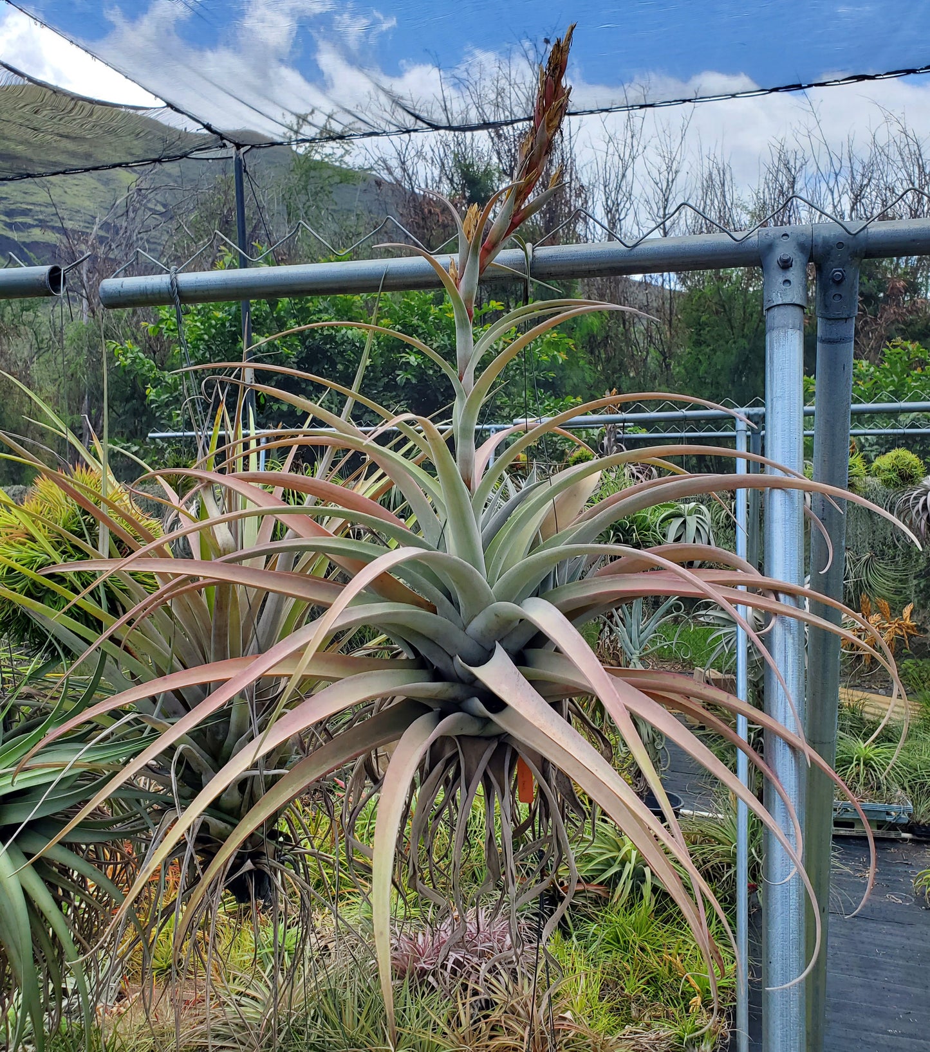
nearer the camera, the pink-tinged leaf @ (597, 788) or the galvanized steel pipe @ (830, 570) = the pink-tinged leaf
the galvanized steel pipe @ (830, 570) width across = 0.2 feet
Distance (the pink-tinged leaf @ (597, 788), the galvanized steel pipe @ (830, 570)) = 2.5 feet
